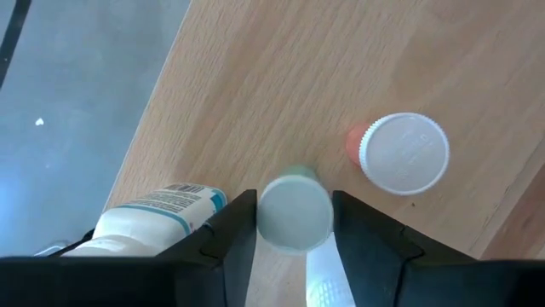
> If air were blown at the blue label near (162, 212) from the photo's middle outward, which way would the blue label near (162, 212) be pushed, left or right?
Left
> If this image were rotated 180 degrees, on which side of the blue label near (162, 212) would the white cap near (295, 212) be, left or right?
Left
